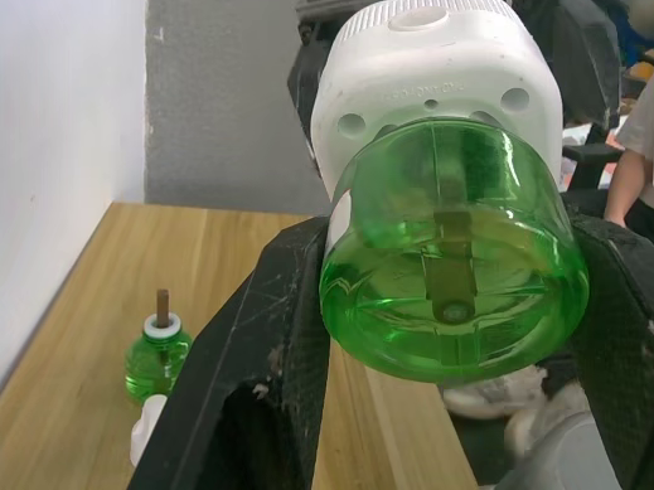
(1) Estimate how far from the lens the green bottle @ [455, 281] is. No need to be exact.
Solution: approximately 8 centimeters
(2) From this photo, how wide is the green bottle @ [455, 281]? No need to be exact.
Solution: approximately 4 centimeters
